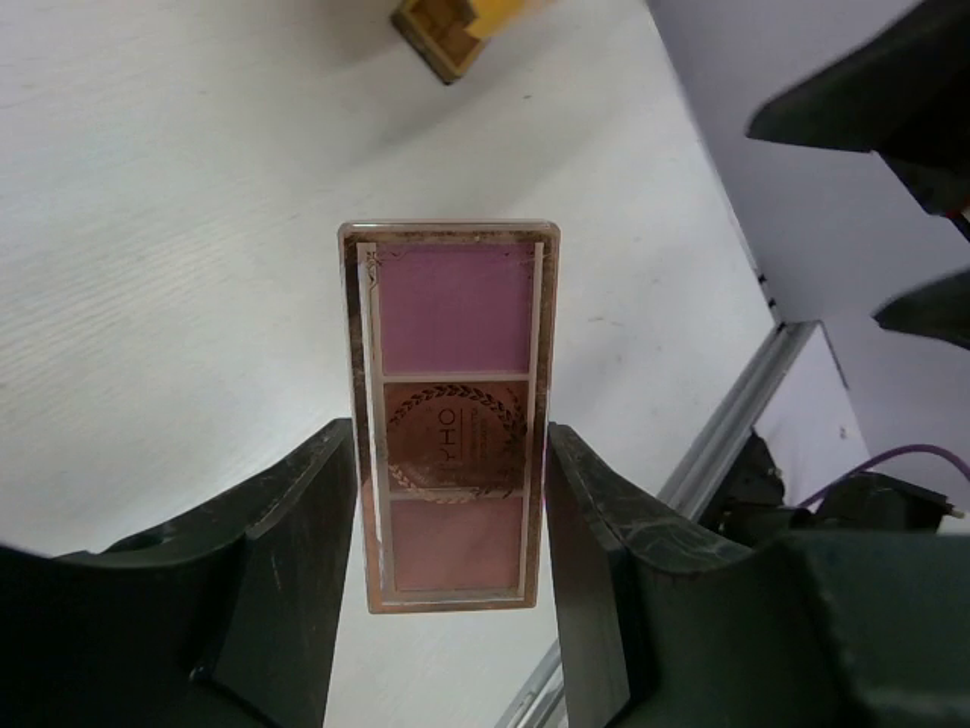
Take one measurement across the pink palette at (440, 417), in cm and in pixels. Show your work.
Physical span ≈ 4.5 cm
Edges: (355, 418), (546, 416)
Apparent span = √((546 − 355)² + (418 − 416)²) = 191 px
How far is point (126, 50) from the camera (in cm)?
25.8
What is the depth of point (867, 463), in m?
0.66
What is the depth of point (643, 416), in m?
0.45
